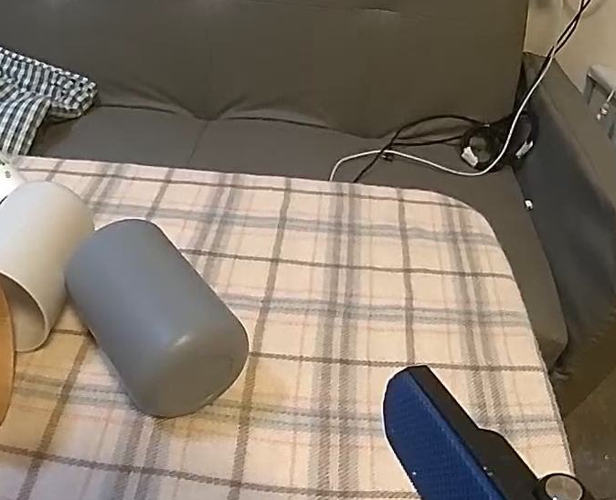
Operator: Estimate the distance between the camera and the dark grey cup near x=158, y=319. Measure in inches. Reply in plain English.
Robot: Its depth is about 10.9 in.
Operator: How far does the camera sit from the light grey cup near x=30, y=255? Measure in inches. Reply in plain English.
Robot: 11.5 in from the camera.
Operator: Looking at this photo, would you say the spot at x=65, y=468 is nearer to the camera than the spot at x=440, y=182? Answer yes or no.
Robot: yes
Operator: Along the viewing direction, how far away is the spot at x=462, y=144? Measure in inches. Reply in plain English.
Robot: The depth is 39.3 in.
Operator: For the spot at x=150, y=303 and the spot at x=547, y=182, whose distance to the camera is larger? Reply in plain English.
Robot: The more distant is the spot at x=547, y=182.
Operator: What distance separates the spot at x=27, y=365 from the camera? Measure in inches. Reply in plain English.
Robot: Looks like 12.0 in.
